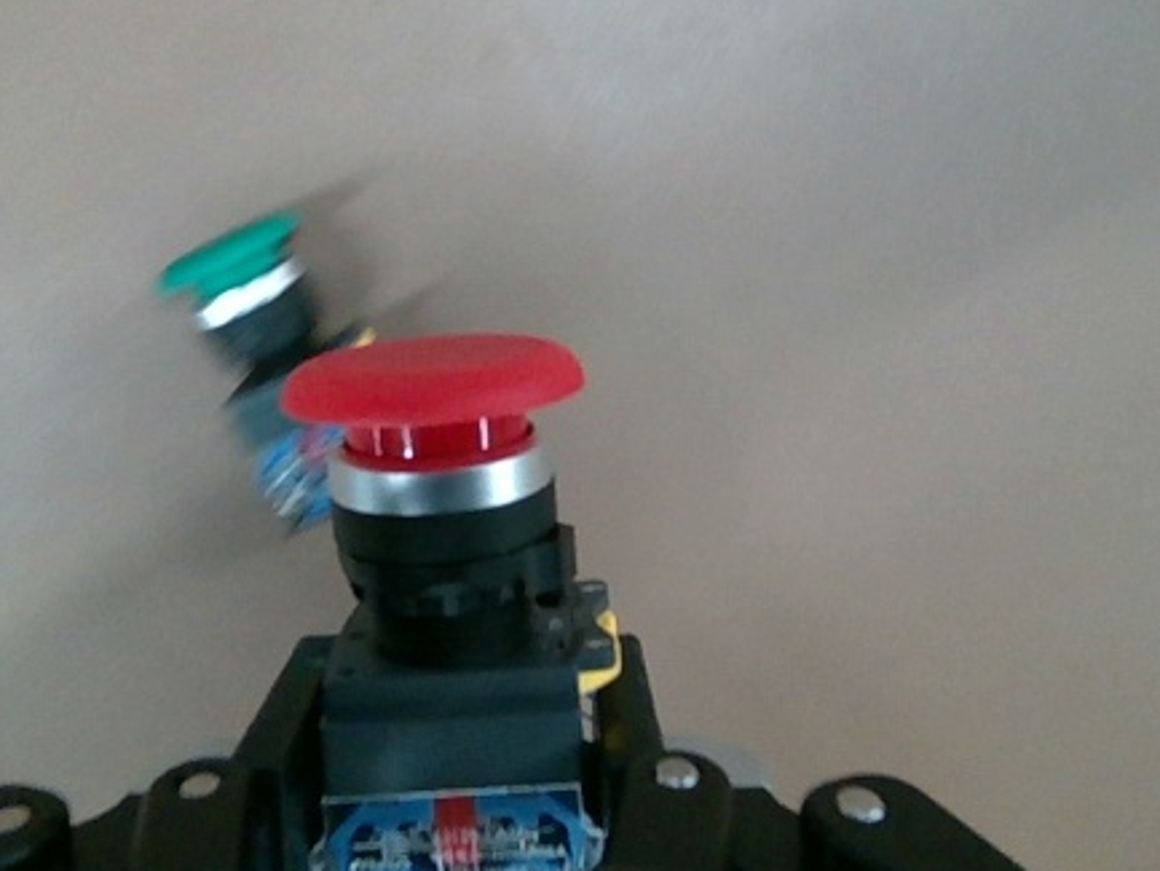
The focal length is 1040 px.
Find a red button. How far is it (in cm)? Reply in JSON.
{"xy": [438, 389], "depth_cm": 13.3}
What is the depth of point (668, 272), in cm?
29.5
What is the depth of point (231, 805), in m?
0.112
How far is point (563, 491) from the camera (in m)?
0.308
